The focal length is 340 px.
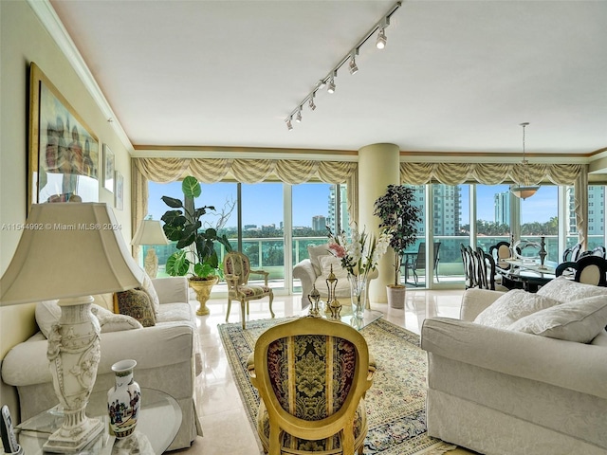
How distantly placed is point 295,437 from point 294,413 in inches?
3.9

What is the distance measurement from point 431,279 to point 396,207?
220 cm

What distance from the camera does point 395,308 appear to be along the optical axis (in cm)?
514

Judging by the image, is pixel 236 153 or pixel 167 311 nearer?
pixel 167 311

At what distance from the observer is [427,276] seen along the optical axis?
6.61 m

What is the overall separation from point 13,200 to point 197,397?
71.0 inches

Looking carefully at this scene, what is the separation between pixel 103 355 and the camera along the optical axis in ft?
5.44

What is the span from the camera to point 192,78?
117 inches

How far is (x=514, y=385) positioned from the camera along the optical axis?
167 cm

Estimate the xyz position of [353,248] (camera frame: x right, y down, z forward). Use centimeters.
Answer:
(47, 20, 319)

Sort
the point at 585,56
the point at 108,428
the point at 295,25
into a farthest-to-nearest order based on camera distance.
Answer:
1. the point at 585,56
2. the point at 295,25
3. the point at 108,428

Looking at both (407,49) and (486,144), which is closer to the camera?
(407,49)

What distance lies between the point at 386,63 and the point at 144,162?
13.8 ft

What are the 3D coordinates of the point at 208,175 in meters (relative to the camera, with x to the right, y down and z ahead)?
(-1.59, -0.86, 5.61)

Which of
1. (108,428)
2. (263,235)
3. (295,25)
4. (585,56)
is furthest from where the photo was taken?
(263,235)

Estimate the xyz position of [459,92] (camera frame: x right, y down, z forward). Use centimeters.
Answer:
(158, -137, 339)

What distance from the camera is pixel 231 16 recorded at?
211 centimetres

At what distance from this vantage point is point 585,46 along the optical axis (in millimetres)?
2535

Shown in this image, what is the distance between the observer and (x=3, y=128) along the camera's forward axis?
1.56 metres

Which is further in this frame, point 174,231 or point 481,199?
point 481,199

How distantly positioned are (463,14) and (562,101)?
95.9 inches

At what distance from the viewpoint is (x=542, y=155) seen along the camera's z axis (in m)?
6.43

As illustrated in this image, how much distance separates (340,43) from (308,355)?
86.2 inches
